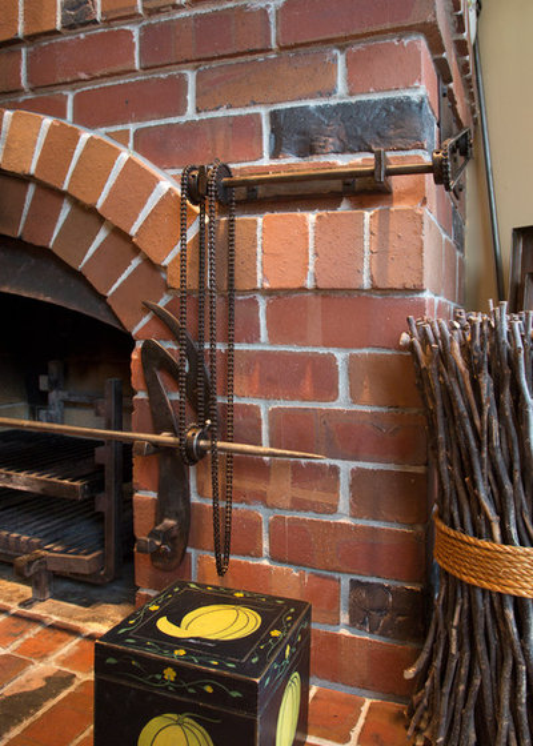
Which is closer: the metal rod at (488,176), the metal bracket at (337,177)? the metal bracket
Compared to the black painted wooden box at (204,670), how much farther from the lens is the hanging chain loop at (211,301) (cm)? approximately 22.2 centimetres
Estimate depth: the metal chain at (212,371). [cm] approximately 103.5 centimetres
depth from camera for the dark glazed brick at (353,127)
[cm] approximately 99.9 centimetres
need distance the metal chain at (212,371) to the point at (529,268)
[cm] approximately 57.0 centimetres
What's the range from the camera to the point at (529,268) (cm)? approximately 131.0 centimetres
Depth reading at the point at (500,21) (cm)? approximately 136.9 centimetres
